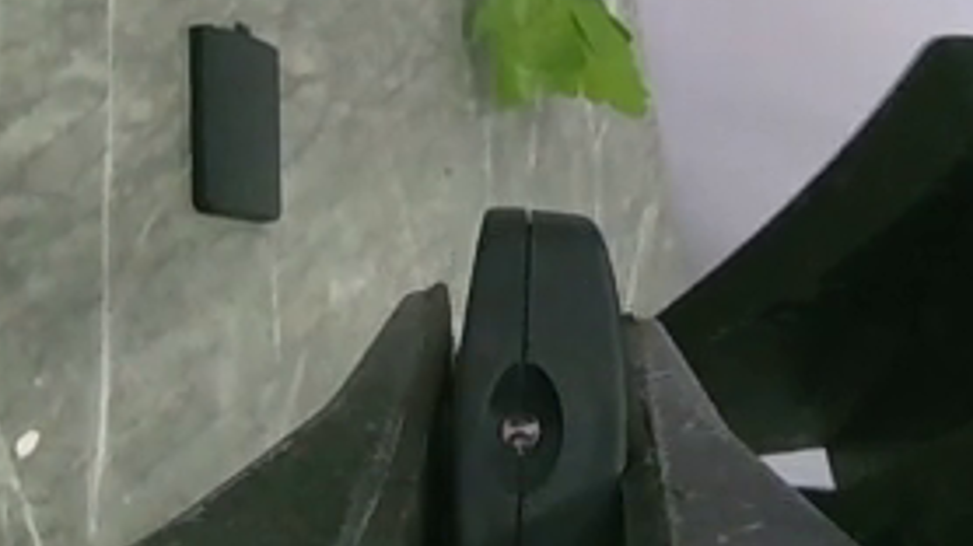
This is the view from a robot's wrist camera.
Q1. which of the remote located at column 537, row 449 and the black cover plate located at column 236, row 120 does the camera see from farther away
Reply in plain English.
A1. In terms of distance to the camera, between the remote located at column 537, row 449 and the black cover plate located at column 236, row 120 the larger belongs to the black cover plate.

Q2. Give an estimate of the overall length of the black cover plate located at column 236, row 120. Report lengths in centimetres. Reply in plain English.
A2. Taking its longest dimension, the black cover plate located at column 236, row 120 measures about 5.9 centimetres.

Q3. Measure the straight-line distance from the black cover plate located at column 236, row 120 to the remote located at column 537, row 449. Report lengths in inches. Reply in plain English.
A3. Measured point to point, the black cover plate located at column 236, row 120 and the remote located at column 537, row 449 are 13.0 inches apart.

